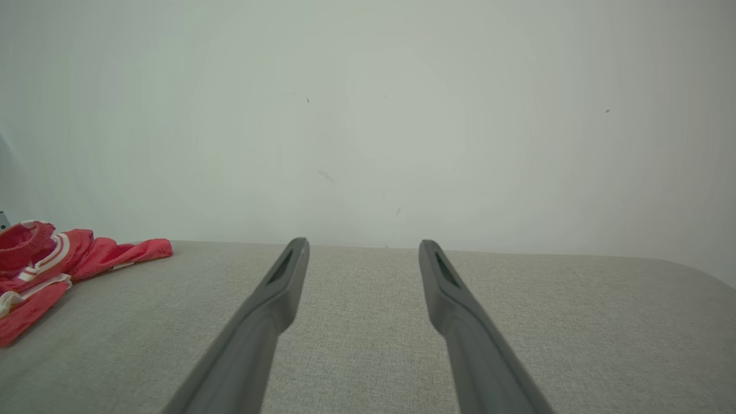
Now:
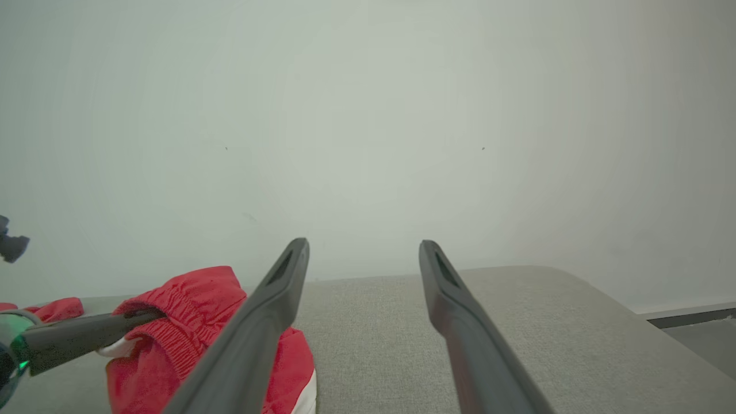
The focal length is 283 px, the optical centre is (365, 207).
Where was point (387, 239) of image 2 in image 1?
[470, 211]
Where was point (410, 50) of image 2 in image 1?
out of view
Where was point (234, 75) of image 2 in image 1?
[319, 19]
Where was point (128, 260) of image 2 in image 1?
[211, 209]
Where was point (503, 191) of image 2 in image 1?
[625, 166]
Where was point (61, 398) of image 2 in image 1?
[151, 336]
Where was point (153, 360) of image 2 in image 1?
hidden
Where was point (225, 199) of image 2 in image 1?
[302, 155]
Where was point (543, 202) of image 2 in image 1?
[675, 185]
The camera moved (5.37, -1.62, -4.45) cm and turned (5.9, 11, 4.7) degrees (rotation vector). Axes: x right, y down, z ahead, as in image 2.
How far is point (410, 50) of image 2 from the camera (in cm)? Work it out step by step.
In image 1: out of view, so can't triangulate
Depth ~ 55.0 cm
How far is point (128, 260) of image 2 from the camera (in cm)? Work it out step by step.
In image 1: (211, 209)
Lens distortion: small
Without the rotation = (211, 209) rotated by (-5.9, -11, -4.7) degrees = (131, 258)
Shift in x = 131 - 128 = 3 px, too small to triangulate
Depth ~ 66.5 cm
